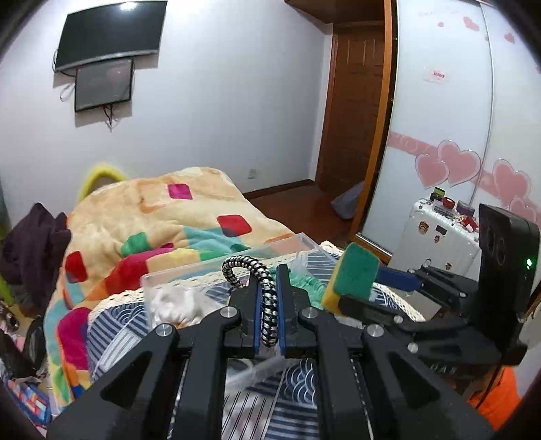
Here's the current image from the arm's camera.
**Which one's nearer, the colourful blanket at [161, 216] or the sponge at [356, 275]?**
sponge

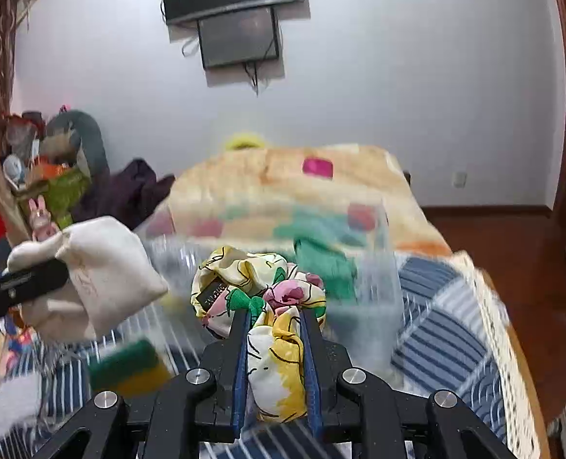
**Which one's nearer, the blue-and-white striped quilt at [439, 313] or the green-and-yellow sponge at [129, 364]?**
green-and-yellow sponge

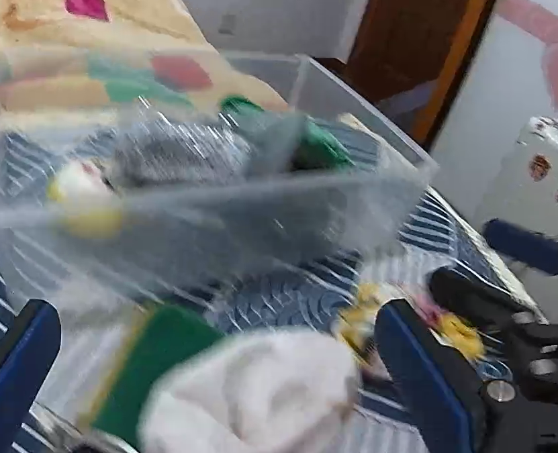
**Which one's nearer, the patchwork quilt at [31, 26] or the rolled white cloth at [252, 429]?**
rolled white cloth

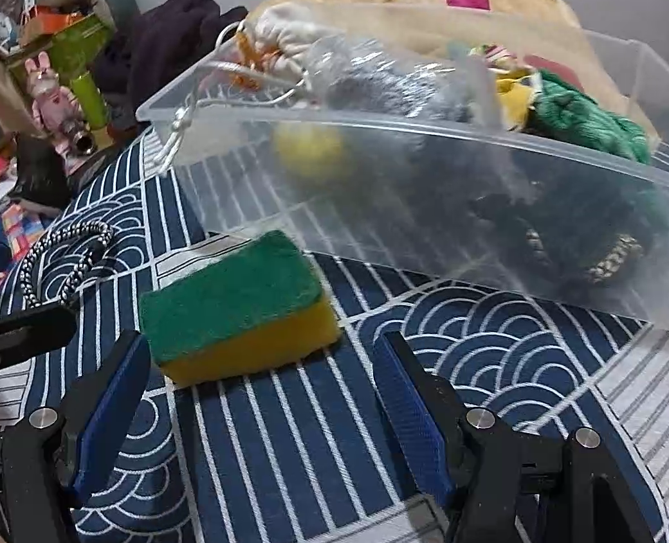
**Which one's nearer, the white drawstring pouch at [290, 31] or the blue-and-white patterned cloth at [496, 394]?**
blue-and-white patterned cloth

